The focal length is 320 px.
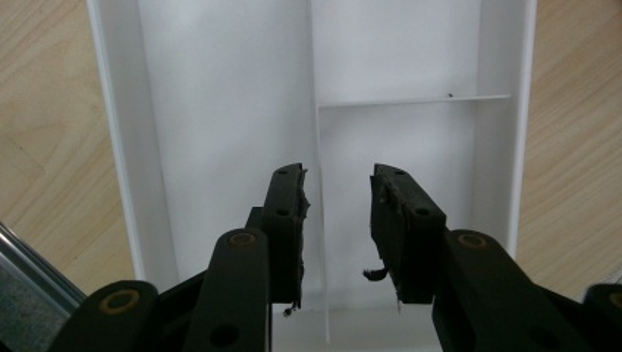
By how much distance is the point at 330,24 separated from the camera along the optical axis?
0.140m

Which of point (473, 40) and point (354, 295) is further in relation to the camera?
point (354, 295)

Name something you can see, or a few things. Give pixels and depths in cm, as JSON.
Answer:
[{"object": "thin divider", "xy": [320, 182], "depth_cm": 14.2}]

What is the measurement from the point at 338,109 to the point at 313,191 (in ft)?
0.133

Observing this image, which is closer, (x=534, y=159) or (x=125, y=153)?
(x=125, y=153)

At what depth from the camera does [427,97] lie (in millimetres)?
145

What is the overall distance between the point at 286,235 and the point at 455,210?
0.365 feet

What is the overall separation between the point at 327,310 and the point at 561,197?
13.0 cm

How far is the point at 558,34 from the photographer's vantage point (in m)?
0.141

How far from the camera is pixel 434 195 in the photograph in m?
0.155

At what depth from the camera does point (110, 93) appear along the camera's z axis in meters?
0.119

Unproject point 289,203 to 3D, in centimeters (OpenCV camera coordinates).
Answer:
(-0.6, 0.7, 8.3)

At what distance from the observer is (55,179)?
0.501 feet

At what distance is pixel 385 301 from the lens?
0.544ft

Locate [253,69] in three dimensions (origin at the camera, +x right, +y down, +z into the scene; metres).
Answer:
(-0.026, -0.048, 0.143)

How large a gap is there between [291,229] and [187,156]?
0.095m

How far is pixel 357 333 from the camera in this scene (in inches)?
5.96

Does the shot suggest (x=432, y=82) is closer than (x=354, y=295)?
Yes
